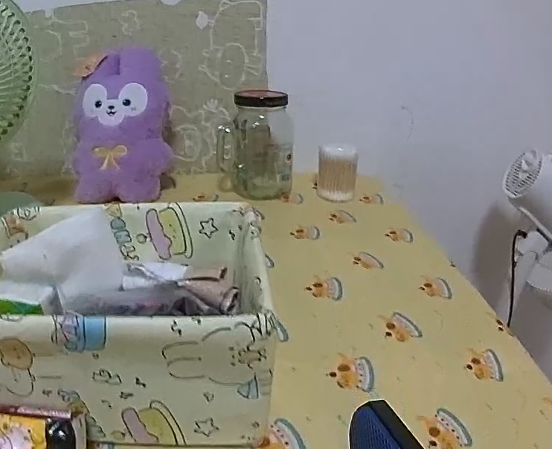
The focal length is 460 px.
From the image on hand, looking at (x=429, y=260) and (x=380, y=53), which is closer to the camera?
(x=429, y=260)

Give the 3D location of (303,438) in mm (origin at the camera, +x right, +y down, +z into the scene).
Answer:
(23, 131, 266)

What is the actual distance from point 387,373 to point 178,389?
17.1 cm

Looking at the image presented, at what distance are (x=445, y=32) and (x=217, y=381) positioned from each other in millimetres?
702

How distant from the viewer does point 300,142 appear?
2.395ft

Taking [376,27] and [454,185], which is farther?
[454,185]

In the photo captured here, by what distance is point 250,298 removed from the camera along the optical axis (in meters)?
0.25

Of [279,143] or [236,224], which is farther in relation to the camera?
[279,143]

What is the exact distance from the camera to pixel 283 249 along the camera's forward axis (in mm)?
492

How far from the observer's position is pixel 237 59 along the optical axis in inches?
25.98

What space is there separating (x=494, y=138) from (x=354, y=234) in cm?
44.2

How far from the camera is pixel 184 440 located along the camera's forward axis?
241 millimetres

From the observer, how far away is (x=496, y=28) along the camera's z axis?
0.71m

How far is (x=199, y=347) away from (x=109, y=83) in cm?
48.3

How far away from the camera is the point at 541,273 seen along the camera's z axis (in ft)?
2.28

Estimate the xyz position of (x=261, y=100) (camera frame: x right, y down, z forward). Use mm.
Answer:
(-14, -158, 575)

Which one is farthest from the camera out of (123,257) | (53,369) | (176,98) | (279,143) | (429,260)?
(176,98)

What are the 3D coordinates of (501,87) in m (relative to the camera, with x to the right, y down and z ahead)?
(0.429, -0.254, 0.752)

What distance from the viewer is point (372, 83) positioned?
0.71 meters

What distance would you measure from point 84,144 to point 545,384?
595 mm

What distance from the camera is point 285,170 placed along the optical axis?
625 mm

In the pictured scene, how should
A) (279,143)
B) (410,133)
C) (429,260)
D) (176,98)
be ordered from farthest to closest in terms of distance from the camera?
(410,133)
(176,98)
(279,143)
(429,260)

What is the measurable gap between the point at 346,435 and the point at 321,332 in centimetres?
10.7
